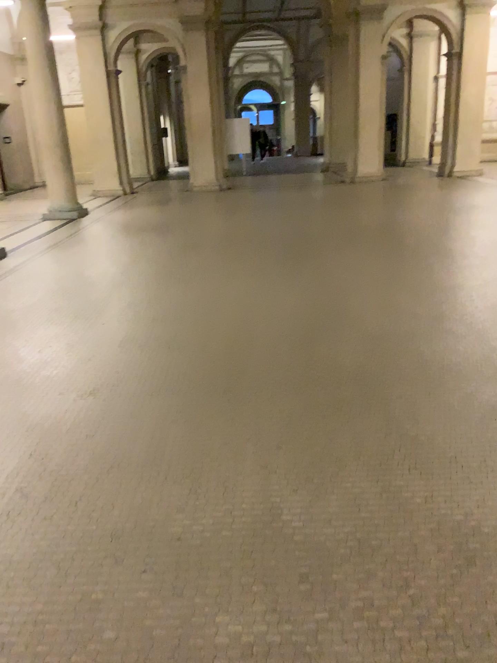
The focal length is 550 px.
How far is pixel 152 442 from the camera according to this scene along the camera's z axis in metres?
2.81

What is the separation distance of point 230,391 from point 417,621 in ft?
5.96

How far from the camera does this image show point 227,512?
7.41ft

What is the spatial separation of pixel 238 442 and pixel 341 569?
3.11 feet

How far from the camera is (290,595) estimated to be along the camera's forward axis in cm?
184

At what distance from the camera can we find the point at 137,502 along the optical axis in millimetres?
2348

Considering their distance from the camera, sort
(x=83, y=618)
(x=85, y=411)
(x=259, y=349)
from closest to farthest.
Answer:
(x=83, y=618), (x=85, y=411), (x=259, y=349)

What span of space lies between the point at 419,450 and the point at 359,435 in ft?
0.99

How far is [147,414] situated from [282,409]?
760 mm

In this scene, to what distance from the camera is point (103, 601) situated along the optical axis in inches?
73.0

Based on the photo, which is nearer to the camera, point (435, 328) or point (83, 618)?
point (83, 618)

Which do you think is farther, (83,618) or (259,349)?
(259,349)

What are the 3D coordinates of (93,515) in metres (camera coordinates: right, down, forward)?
(-0.64, 0.79, 2.28)

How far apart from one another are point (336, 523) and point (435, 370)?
1.64m

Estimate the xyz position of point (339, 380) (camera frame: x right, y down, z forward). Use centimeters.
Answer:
(57, 35, 341)

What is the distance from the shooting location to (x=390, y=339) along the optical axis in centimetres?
403

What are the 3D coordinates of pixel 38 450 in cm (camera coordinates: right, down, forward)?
(-106, 64, 280)

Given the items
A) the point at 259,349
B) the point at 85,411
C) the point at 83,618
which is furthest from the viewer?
the point at 259,349

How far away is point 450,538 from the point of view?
81.2 inches

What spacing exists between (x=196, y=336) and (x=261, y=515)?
215cm

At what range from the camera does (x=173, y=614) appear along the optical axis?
179cm

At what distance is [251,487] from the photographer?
7.92 feet

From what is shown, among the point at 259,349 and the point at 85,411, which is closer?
the point at 85,411
